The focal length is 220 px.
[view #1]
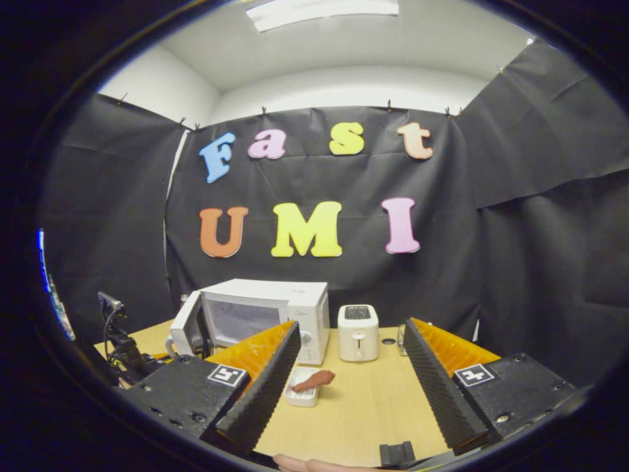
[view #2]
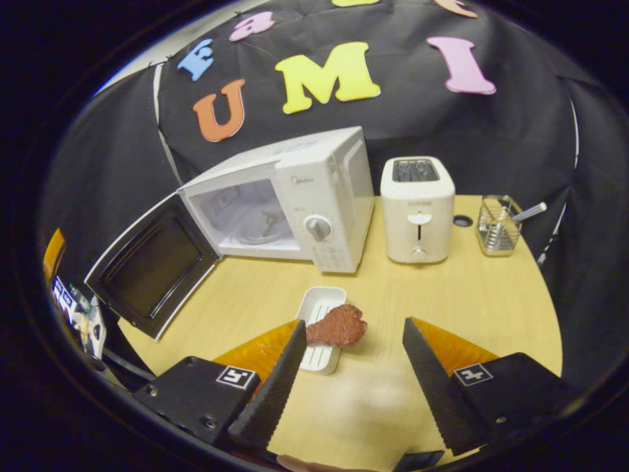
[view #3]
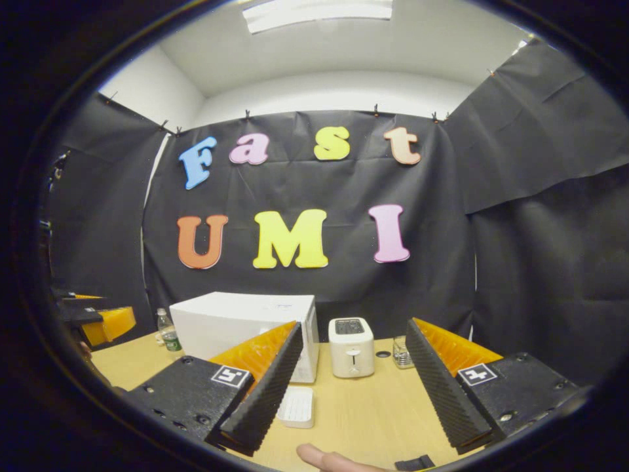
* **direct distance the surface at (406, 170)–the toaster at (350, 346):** 96.1 centimeters
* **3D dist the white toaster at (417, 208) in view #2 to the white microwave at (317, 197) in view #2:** 15.0 centimeters
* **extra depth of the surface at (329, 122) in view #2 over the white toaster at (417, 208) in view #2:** 31.8 centimeters
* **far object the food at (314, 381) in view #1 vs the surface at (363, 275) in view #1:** The surface at (363, 275) in view #1
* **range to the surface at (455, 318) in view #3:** 79.2 centimeters
